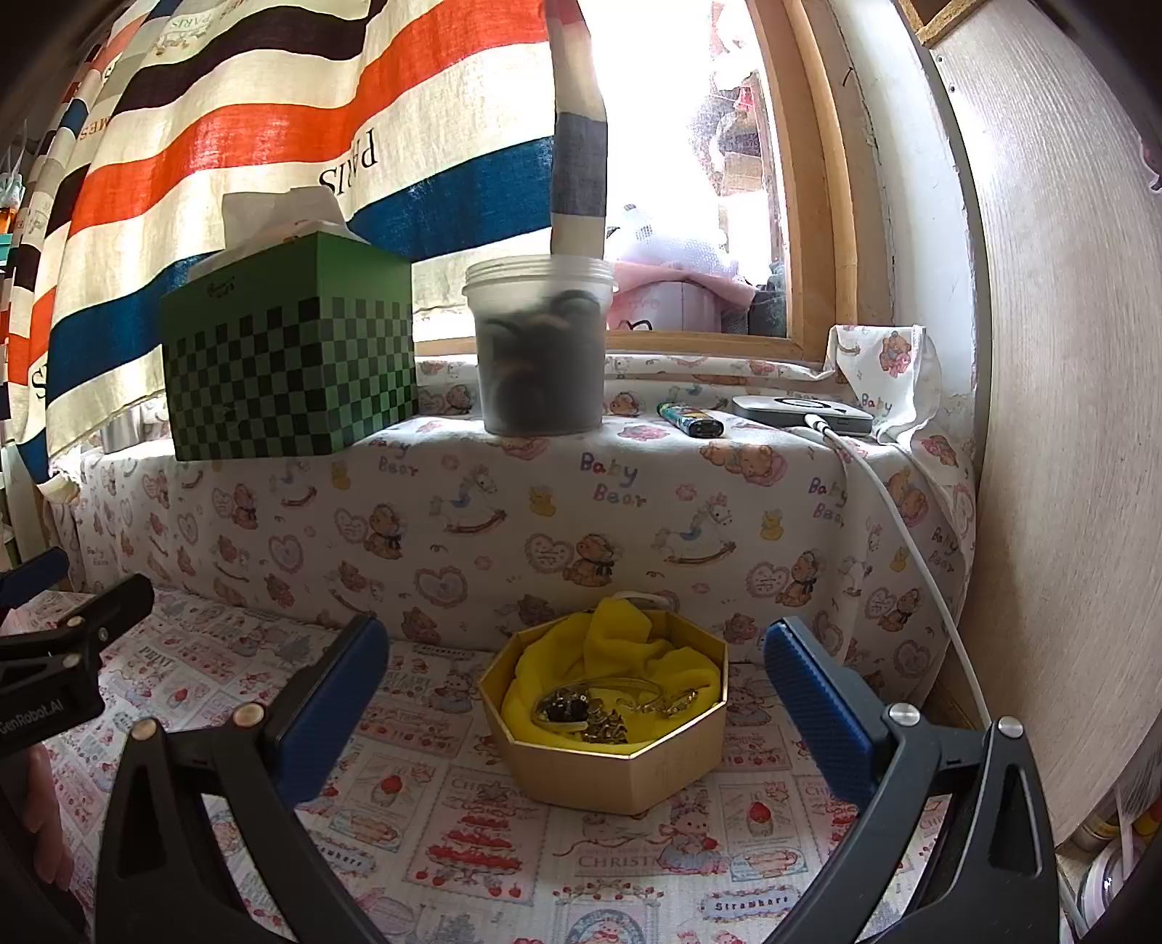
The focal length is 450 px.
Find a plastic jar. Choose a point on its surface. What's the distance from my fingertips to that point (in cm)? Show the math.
Where the fingertips would meet: at (581, 612), depth ≈ 12.9 cm
Plastic jar: at (538, 309), depth ≈ 23.2 cm
Ahead = object depth - fingertip depth = 23.2 - 12.9 = 10.3 cm
Right of the fingertips ≈ -2.3 cm
Down from the fingertips ≈ -13.6 cm
Total distance = sqrt(ahead^2 + right^2 + down^2) = sqrt(10.3^2 + (-2.3)^2 + (-13.6)^2) = 17.2 cm
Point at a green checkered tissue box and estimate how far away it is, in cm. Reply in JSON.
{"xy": [288, 352], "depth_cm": 20.9}
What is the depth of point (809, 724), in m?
0.076
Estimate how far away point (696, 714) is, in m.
0.178
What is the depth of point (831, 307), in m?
0.338
